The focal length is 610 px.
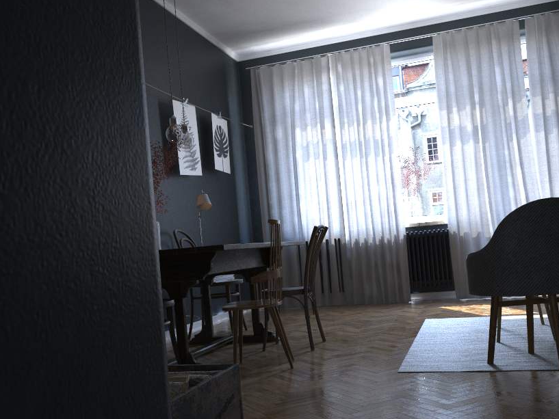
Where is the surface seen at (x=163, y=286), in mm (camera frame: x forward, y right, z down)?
(3385, -655, 431)

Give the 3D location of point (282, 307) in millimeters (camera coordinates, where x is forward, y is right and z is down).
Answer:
(6883, 39, 1117)

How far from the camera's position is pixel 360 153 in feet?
21.7

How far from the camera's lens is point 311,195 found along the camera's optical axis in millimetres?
6805

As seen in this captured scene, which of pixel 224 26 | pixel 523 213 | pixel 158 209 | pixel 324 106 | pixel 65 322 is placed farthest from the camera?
pixel 324 106

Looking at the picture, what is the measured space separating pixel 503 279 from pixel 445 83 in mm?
3838

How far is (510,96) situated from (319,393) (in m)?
4.54

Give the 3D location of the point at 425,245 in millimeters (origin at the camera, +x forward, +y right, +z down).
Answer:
(6574, 1572, 386)

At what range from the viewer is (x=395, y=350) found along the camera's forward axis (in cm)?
367

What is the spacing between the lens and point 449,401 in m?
2.45

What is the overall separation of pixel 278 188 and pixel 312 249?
2.92 meters

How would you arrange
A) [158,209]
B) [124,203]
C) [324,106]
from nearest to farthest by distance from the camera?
[124,203] < [158,209] < [324,106]

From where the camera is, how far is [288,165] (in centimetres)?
689

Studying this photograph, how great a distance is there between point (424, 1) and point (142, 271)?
5620 millimetres

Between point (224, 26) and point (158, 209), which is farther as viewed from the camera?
point (224, 26)

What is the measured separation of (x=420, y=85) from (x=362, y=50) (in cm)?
77

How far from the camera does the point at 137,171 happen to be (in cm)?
128

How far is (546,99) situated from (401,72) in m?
1.59

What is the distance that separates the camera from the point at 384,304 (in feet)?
21.0

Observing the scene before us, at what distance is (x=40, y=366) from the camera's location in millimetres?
928

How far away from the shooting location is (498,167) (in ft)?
20.3

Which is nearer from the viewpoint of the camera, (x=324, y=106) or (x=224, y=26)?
(x=224, y=26)
